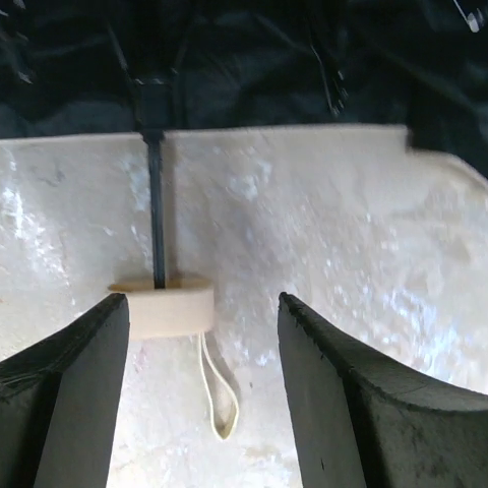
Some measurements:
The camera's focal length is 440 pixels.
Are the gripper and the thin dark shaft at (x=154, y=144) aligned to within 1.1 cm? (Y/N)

N

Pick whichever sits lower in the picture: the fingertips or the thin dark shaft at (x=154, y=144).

the fingertips

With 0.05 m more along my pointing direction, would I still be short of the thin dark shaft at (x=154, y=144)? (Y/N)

Y

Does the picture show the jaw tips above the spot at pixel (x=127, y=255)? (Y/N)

N

